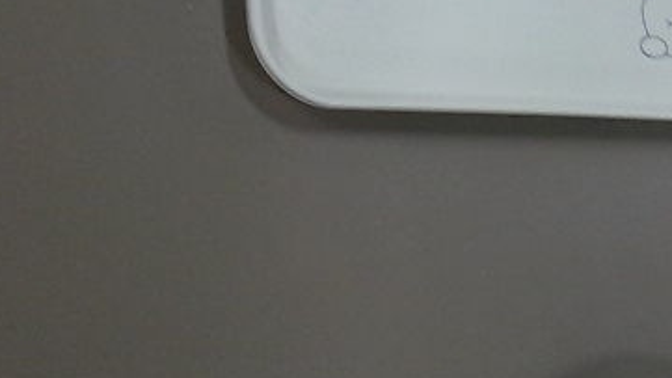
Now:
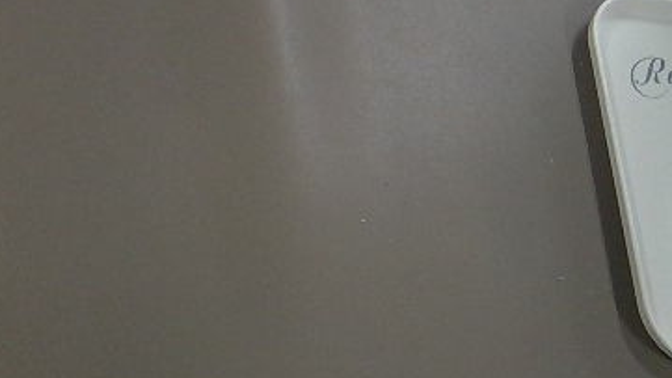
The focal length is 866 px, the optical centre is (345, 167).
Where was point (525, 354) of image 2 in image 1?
[78, 74]
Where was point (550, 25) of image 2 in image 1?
out of view
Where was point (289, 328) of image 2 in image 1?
out of view
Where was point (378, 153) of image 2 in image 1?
out of view
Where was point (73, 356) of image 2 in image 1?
out of view
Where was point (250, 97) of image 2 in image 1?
out of view
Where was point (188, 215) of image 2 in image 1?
out of view
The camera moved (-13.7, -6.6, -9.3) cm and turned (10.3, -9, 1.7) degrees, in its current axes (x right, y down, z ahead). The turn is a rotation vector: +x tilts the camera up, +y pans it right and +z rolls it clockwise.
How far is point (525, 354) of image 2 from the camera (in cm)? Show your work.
Same point in image 1: (78, 74)
Lens distortion: small
Without the rotation = (78, 74) rotated by (-10.3, 9, -1.7) degrees = (222, 237)
Disparity in x = 222 − 525 = -303 px
Pixels from centre = 222 − 345 = -123 px
Depth = (focal length × move right − pixels from centre × move ahead) ÷ disparity = (866 × (-13.7) − (-123) × (-9.3)) ÷ (-303) = (-11864.2 − 1143.9) ÷ (-303) = -13008.1 ÷ (-303) = 42.9 cm
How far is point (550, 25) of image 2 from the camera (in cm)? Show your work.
Same point in image 1: out of view, so can't triangulate
Depth ≈ 50.8 cm
